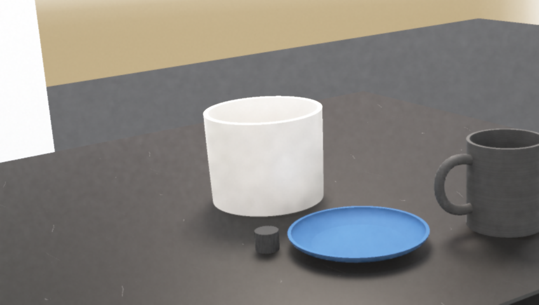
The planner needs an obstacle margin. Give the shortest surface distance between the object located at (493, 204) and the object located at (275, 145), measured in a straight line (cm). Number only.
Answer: 14.5
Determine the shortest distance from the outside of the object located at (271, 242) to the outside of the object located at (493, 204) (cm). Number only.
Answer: 15.1
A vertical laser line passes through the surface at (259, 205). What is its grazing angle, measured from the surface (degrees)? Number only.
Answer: 2
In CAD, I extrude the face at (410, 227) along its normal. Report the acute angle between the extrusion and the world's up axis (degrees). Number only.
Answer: 25
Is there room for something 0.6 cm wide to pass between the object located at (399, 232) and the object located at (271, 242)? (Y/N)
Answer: Y
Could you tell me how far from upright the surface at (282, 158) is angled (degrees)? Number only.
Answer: 1
